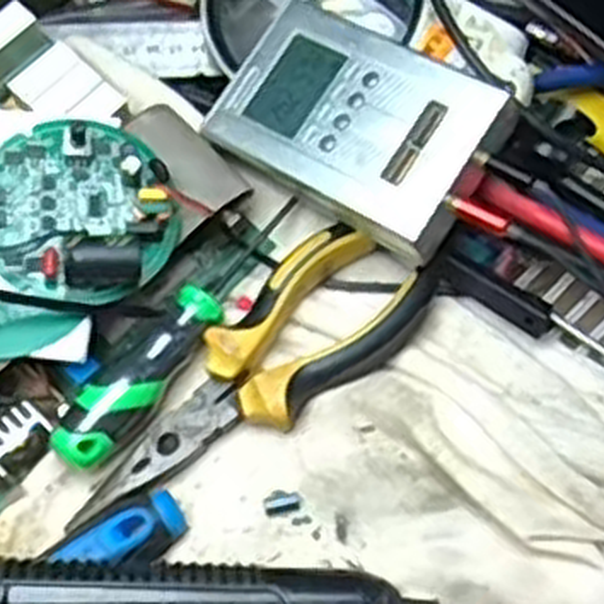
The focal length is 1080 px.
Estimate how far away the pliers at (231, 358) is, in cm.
39.6
